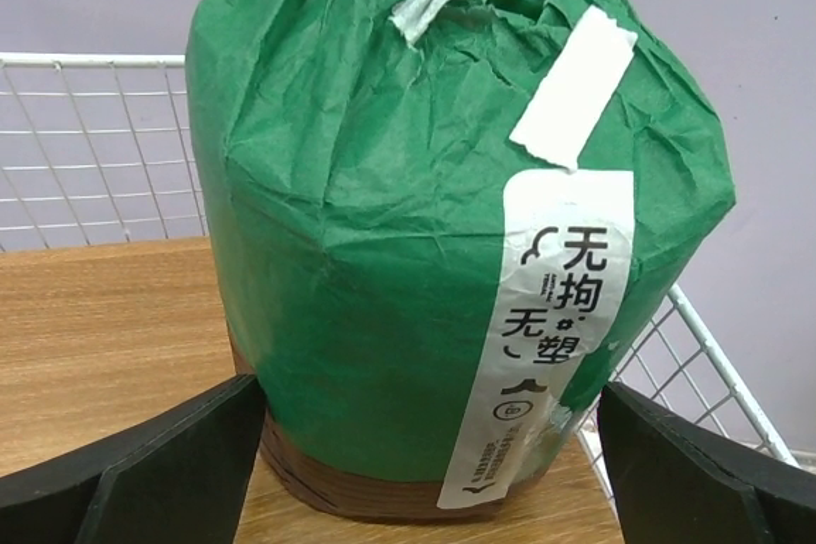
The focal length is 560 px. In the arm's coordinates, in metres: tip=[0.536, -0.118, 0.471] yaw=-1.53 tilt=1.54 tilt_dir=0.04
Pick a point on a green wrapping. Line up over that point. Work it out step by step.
Green wrapping: at (357, 154)
Spot straight below the gripper: (432, 397)
Error right in the picture ~ -0.025 m
Error up in the picture ~ -0.011 m (measured parallel to the ground, though from here the point appears above the landing spot)
Picture right, in the arm's axes = (cos(yaw), sin(yaw)) = (cos(-1.53), sin(-1.53)) = (0.041, -0.999)
Picture up, in the arm's axes = (-sin(yaw), cos(yaw)) = (0.999, 0.041)
Move = error right * picture right + error up * picture up = -0.025 * (0.041, -0.999) + (-0.011) * (0.999, 0.041) = (-0.012, 0.025) m
New position = tip + move = (0.536, -0.118) + (-0.012, 0.025) = (0.524, -0.093) m
Length of the move = sqrt((-0.012)**2 + 0.025**2) = 0.028 m
Lined up already (within 0.02 m)? 0.028 >= 0.02, so no
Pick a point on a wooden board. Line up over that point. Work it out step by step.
Wooden board: at (115, 334)
Spot straight below the gripper: (432, 397)
Error right in the picture ~ -0.099 m
Error up in the picture ~ 0.030 m
Picture right, in the arm's axes = (cos(yaw), sin(yaw)) = (cos(-1.53), sin(-1.53)) = (0.041, -0.999)
Picture up, in the arm's axes = (-sin(yaw), cos(yaw)) = (0.999, 0.041)
Move = error right * picture right + error up * picture up = -0.099 * (0.041, -0.999) + 0.030 * (0.999, 0.041) = (0.026, 0.100) m
New position = tip + move = (0.536, -0.118) + (0.026, 0.100) = (0.562, -0.018) m
Length of the move = sqrt(0.026**2 + 0.100**2) = 0.103 m
Lined up already (within 0.02 m)? 0.103 >= 0.02, so no
